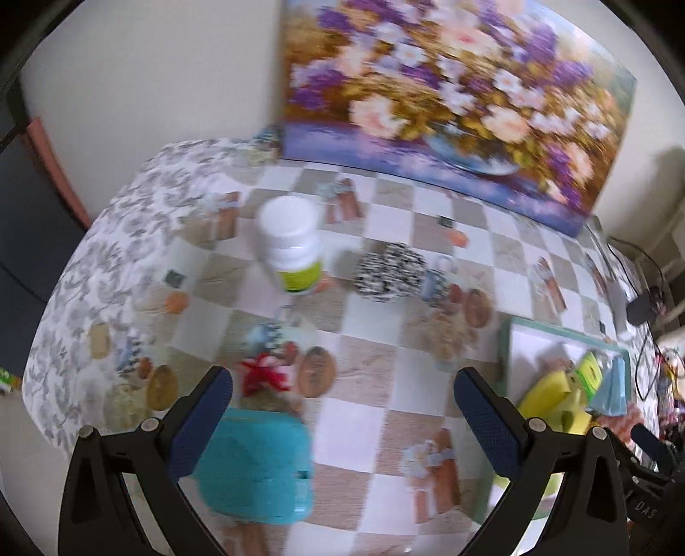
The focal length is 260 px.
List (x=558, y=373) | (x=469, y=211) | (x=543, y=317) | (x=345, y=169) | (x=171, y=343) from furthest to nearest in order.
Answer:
(x=345, y=169) → (x=469, y=211) → (x=543, y=317) → (x=171, y=343) → (x=558, y=373)

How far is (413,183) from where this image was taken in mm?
396

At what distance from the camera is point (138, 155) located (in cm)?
52.6

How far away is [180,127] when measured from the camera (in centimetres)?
45.4

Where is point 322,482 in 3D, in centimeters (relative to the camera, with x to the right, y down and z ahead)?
(-1.8, 17.8, 20.2)

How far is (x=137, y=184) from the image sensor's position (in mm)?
408

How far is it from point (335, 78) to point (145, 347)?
17.77 inches

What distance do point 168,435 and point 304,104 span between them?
44.6 centimetres

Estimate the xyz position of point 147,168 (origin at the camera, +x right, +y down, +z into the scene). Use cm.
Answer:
(-45.5, -29.5, 43.7)

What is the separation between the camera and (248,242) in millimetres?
329

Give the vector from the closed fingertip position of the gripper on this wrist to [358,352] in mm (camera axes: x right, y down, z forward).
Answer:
(18, 26, 136)

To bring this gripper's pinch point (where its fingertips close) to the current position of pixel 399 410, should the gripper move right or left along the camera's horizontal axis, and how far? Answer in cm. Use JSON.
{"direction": "right", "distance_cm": 5.8}

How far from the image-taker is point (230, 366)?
25.3 cm

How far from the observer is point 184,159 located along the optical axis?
0.439 m

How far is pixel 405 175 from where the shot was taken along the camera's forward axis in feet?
1.307

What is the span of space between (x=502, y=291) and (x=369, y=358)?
0.660 feet

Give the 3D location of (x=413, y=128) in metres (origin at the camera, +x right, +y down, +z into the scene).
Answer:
(0.110, -0.255, 0.335)

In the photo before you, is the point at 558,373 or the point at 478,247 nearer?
the point at 558,373

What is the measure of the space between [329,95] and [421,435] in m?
0.468

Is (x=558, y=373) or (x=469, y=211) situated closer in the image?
(x=558, y=373)

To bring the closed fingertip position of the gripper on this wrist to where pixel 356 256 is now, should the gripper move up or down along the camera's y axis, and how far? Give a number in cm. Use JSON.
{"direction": "up", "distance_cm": 8.1}

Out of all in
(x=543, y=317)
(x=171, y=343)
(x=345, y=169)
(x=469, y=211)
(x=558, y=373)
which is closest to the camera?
(x=558, y=373)

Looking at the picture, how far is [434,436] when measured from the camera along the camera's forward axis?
0.736 ft

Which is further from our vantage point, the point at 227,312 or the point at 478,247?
the point at 478,247

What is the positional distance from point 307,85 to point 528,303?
0.459 meters

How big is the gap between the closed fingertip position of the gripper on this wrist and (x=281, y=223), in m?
0.133

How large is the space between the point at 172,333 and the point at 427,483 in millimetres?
320
